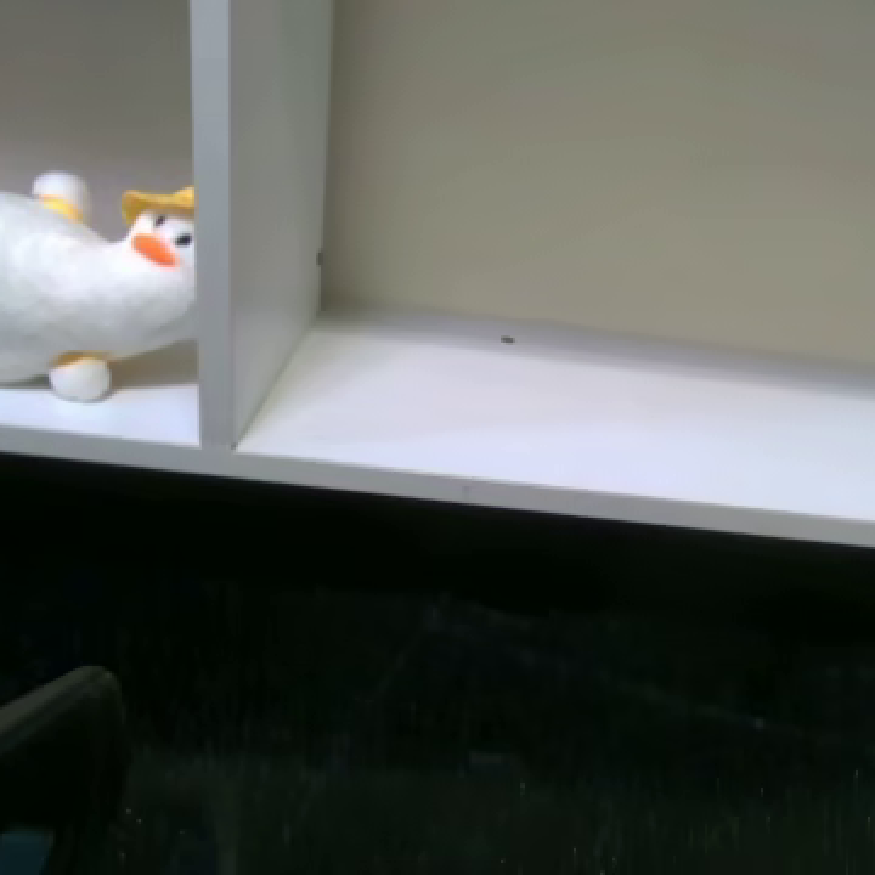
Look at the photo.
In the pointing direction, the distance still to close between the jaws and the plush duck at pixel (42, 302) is 8.3 inches.
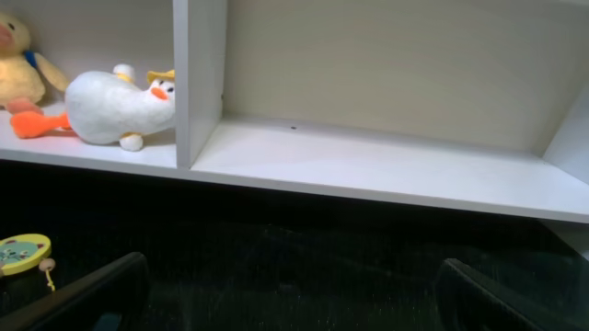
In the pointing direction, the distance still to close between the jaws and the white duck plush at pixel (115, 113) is 8.2 inches.
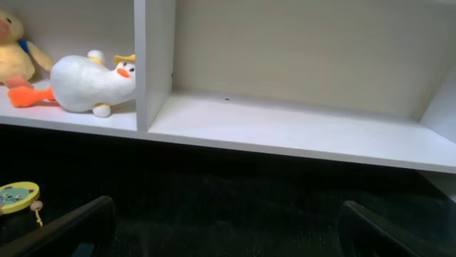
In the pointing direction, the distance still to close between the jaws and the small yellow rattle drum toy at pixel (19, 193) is 5.3 inches.
